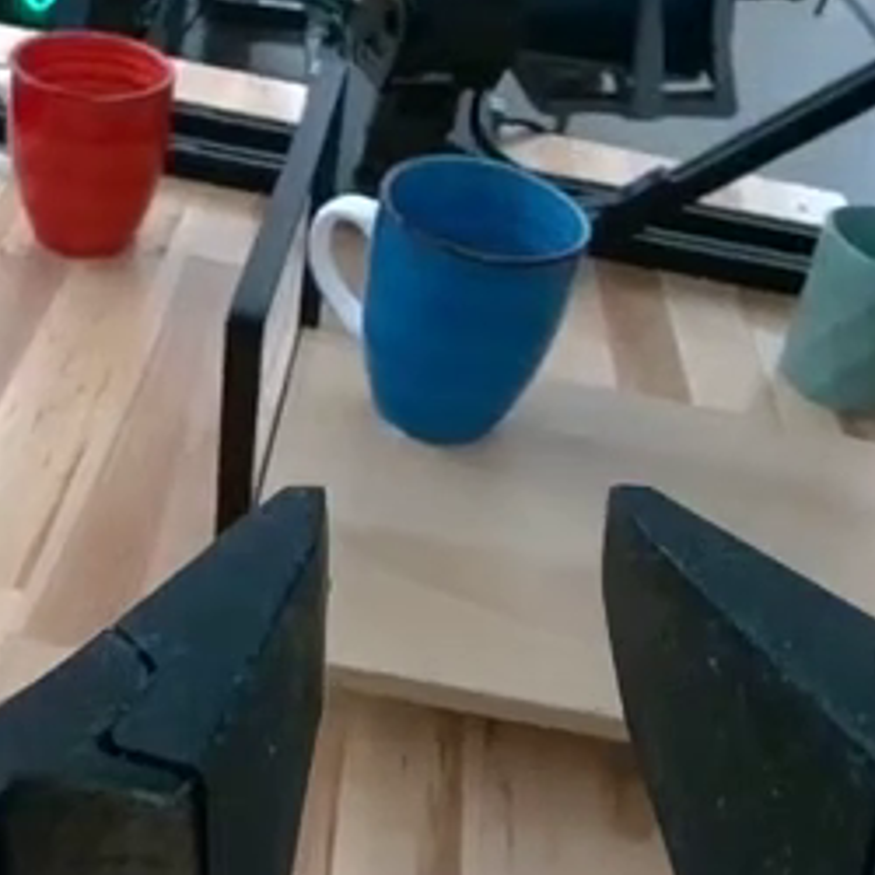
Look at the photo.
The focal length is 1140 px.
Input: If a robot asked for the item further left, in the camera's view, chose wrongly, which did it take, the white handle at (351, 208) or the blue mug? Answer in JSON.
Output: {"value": "the blue mug"}
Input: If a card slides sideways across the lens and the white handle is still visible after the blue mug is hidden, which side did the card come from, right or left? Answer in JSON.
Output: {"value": "right"}
